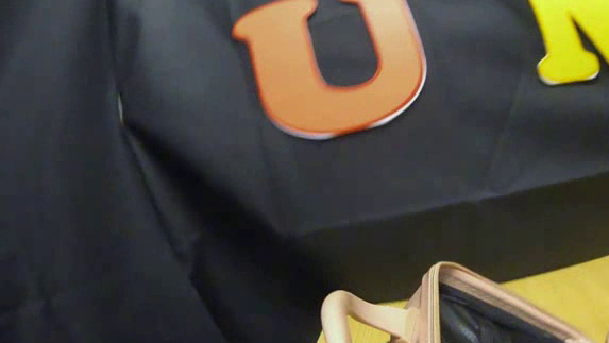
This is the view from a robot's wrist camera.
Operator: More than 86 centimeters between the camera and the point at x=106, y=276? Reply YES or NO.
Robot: NO
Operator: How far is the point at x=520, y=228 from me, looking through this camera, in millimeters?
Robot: 437 millimeters
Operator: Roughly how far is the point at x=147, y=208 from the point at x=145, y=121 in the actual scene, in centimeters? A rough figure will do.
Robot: 18 centimeters
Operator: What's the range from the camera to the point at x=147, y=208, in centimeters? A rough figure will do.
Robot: 52 centimeters
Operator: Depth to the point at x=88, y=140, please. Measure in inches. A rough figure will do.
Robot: 19 inches
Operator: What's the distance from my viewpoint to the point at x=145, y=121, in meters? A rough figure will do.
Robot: 0.56 meters
